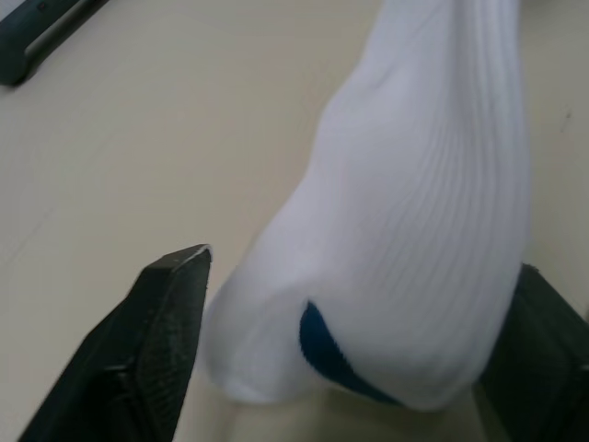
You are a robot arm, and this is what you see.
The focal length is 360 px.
Question: Work out how far the spot at pixel (303, 136) is from the camera's viewpoint.
a: 308 millimeters b: 628 millimeters c: 151 millimeters d: 1282 millimeters
Answer: c

Question: Check: the spot at pixel (51, 31) nearer than 100 millimeters to camera?
a: No b: Yes
Answer: a

Question: Order the spot at pixel (531, 281) and the spot at pixel (269, 328) by distance to the camera: which is closest?
a: the spot at pixel (269, 328) b: the spot at pixel (531, 281)
Answer: b

Question: distance from the spot at pixel (269, 328) to the spot at pixel (531, 281)?
a: 119 millimeters b: 59 millimeters c: 84 millimeters d: 42 millimeters
Answer: b

